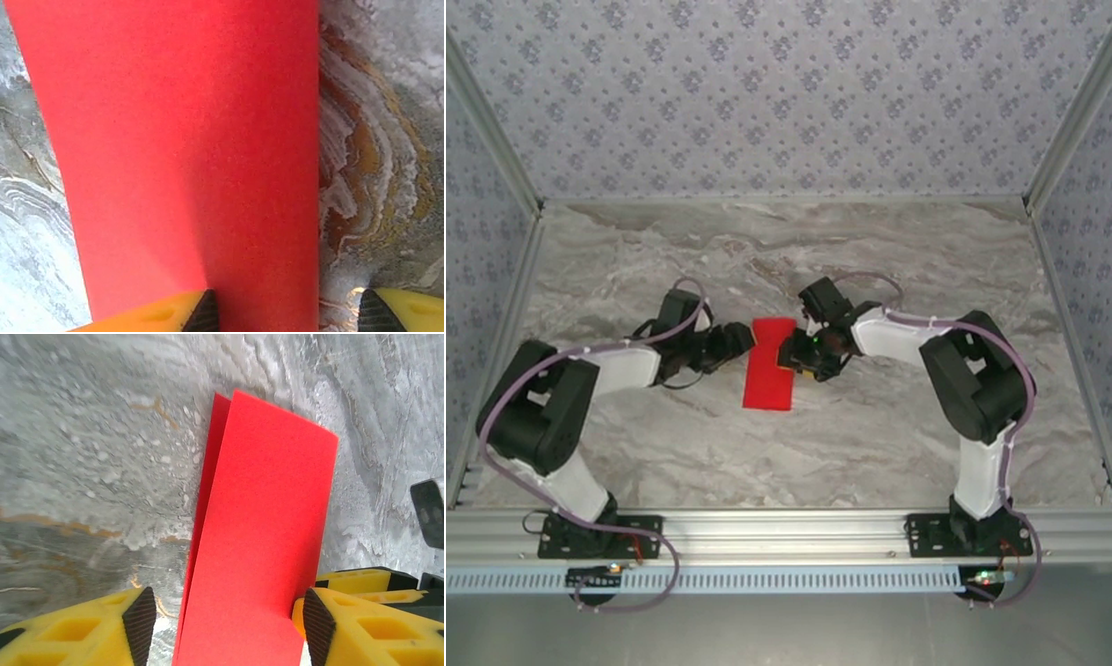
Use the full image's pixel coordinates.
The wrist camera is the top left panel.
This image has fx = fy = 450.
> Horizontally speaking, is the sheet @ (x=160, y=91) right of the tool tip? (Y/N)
N
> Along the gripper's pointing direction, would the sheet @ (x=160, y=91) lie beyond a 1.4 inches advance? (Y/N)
N
